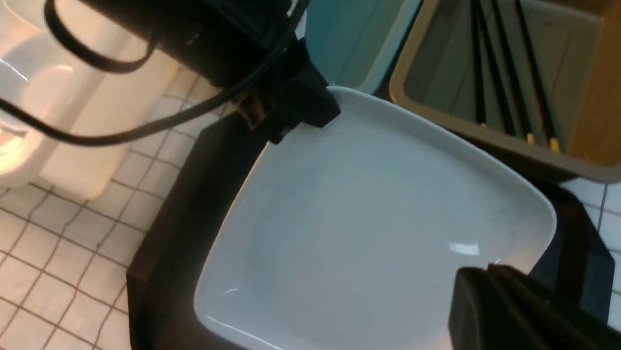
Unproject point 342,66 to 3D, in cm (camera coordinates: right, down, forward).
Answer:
(4.0, -13.4, 55.7)

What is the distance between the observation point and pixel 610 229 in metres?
0.45

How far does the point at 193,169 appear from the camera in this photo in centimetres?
48.6

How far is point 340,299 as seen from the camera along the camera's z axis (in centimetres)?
36.0

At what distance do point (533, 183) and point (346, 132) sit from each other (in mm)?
251

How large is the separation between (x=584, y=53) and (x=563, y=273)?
0.28m

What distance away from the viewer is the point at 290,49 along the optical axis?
28.4cm

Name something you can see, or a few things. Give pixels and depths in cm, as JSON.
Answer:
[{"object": "plate", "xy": [372, 220], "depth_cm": 34.6}]

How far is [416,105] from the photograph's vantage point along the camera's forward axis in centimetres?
42.5

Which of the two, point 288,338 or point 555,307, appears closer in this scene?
point 555,307

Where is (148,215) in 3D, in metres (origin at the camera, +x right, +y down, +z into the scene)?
(-0.177, 0.045, 0.496)

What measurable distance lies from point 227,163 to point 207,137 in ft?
0.12

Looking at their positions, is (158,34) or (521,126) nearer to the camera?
(158,34)

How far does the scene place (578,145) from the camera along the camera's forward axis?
479mm

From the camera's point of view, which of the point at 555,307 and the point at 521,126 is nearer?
the point at 555,307

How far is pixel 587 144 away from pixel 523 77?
4.49 inches

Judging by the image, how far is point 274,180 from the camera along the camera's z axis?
345 mm

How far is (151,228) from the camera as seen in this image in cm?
46.1
